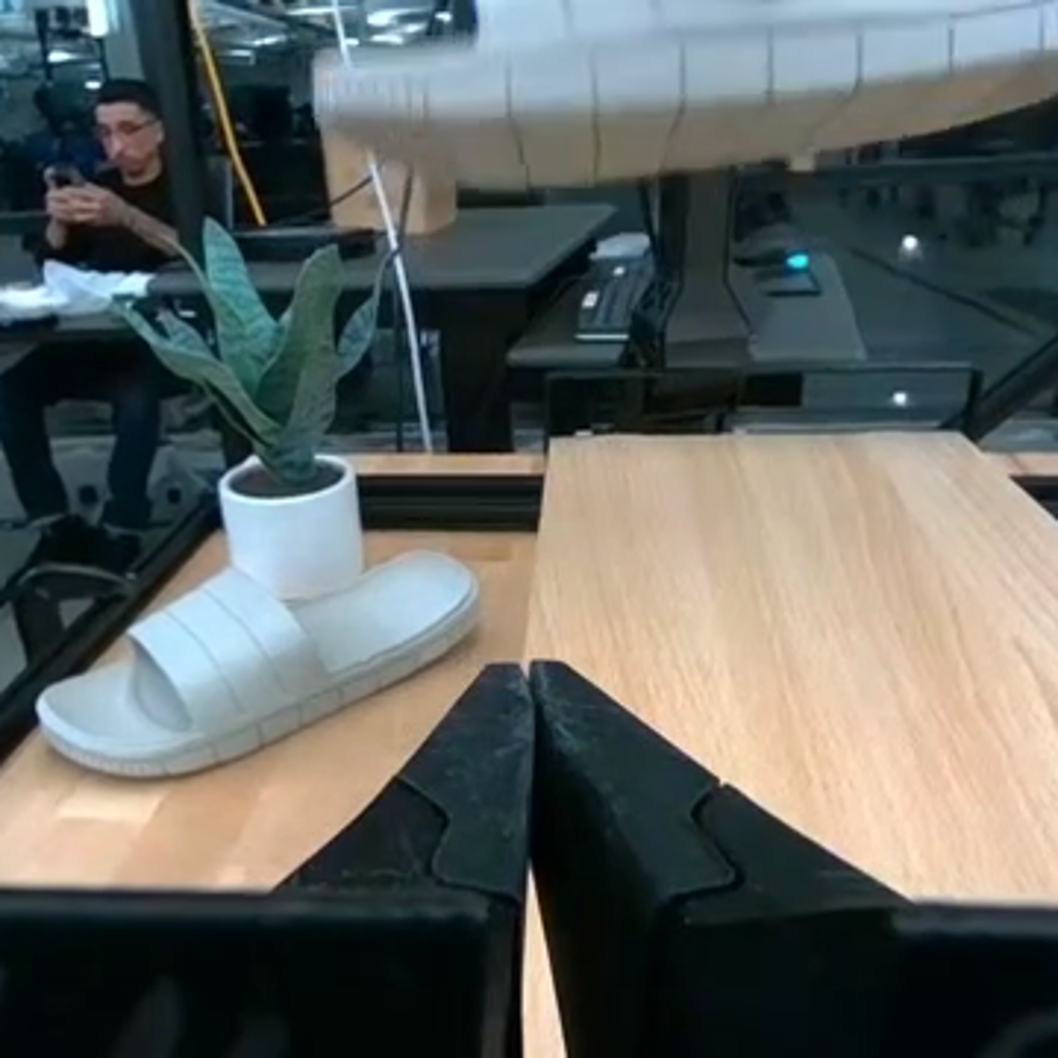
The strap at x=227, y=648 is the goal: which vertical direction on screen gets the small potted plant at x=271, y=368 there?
down
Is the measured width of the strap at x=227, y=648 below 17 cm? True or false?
true
